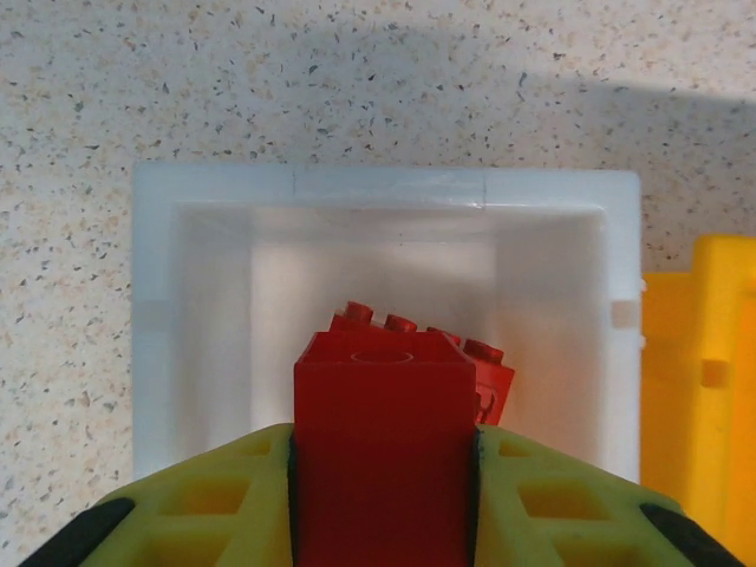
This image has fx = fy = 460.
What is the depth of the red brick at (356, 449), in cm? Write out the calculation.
Physical size ~ 3.0 cm
Opposite edges: (295, 449), (471, 449)
Size in the image = 471 - 295 = 176 px
Depth = focal length * physical size / size in the image = 460 * 3.0 / 176 = 7.8 cm
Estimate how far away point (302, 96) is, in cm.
18.4
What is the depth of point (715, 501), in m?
0.11
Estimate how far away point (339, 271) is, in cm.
18.1
